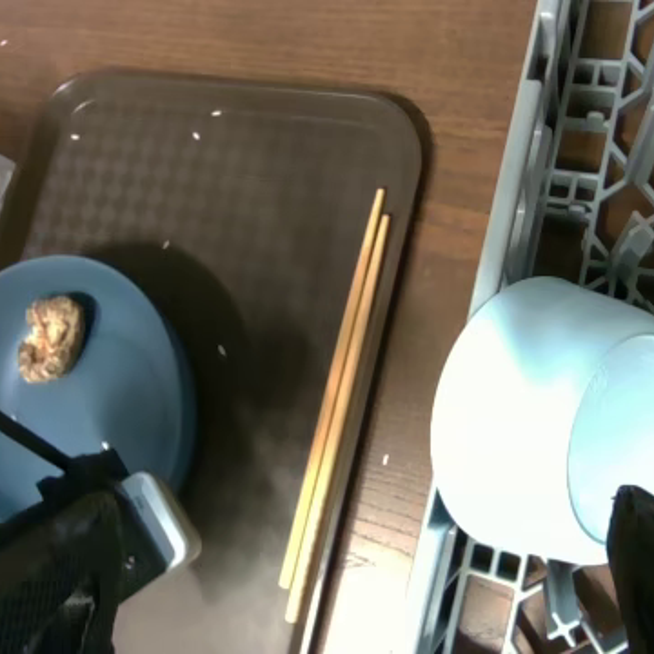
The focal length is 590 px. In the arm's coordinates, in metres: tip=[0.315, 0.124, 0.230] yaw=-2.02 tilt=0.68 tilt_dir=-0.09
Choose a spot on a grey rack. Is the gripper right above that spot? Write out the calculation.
Grey rack: pixel (576, 191)
Spot straight below the gripper: (467, 485)
Offset right in the picture ≈ 0.053 m
Offset up in the picture ≈ 0.151 m
Picture right, in the arm's axes = (cos(yaw), sin(yaw)) = (cos(-2.02), sin(-2.02)) = (-0.434, -0.901)
Picture up, in the arm's axes = (-sin(yaw), cos(yaw)) = (0.901, -0.434)
Move = offset right * picture right + offset up * picture up = 0.053 * (-0.434, -0.901) + 0.151 * (0.901, -0.434) = (0.113, -0.113) m
Target = tip + move = (0.315, 0.124) + (0.113, -0.113) = (0.428, 0.011) m
Distance to move = sqrt(0.113^2 + (-0.113)^2) = 0.160 m
Lined up (within 0.02 m)? 0.160 >= 0.02, so no
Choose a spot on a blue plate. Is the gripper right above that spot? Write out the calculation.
Blue plate: pixel (118, 406)
Spot straight below the gripper: (467, 485)
Offset right in the picture ≈ -0.233 m
Offset up in the picture ≈ 0.036 m
Picture right, in the arm's axes = (cos(yaw), sin(yaw)) = (cos(-2.02), sin(-2.02)) = (-0.434, -0.901)
Picture up, in the arm's axes = (-sin(yaw), cos(yaw)) = (0.901, -0.434)
Move = offset right * picture right + offset up * picture up = -0.233 * (-0.434, -0.901) + 0.036 * (0.901, -0.434) = (0.134, 0.194) m
Target = tip + move = (0.315, 0.124) + (0.134, 0.194) = (0.449, 0.318) m
Distance to move = sqrt(0.134^2 + 0.194^2) = 0.236 m
Lined up (within 0.02 m)? 0.236 >= 0.02, so no
